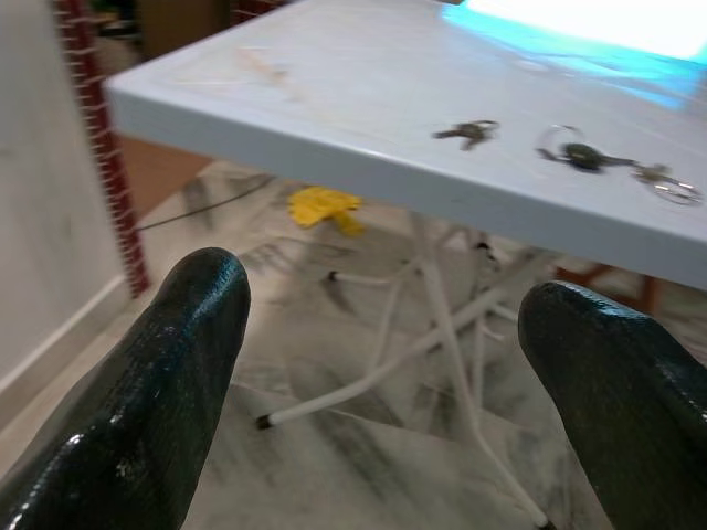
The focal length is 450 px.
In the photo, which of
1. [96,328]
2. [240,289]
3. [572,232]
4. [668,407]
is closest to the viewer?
[668,407]

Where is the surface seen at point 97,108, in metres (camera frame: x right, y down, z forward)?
(-0.505, -0.307, 0.862)

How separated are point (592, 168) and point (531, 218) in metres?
0.092

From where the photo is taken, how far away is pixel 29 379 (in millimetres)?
885

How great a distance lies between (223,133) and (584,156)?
1.017ft

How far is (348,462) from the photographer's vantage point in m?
0.896

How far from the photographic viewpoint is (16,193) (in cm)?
79.4

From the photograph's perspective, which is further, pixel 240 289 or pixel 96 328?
pixel 96 328

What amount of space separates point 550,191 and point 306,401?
0.768 m

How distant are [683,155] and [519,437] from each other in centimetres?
73.5

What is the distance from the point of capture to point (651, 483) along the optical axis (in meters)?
0.065

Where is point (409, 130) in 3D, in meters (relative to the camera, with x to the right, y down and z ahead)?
(0.044, -0.120, 0.396)

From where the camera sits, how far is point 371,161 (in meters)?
0.358

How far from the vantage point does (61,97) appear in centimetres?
82.7

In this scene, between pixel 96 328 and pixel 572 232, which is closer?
pixel 572 232

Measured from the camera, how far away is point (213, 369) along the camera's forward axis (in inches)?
3.22

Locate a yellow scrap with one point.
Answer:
(320, 204)

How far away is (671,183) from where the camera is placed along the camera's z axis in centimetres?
39.2
